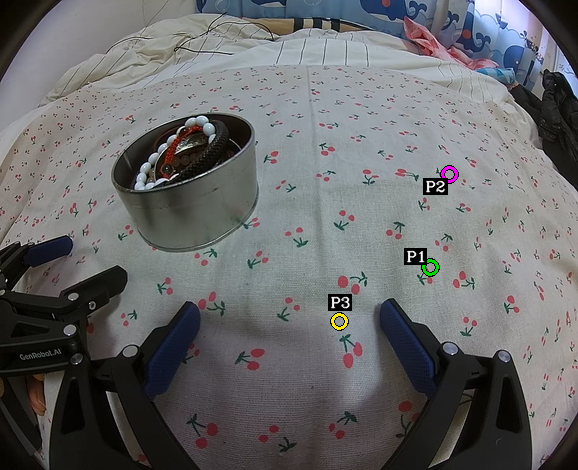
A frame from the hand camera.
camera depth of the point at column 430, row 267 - 114 mm
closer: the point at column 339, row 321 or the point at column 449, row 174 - the point at column 339, row 321
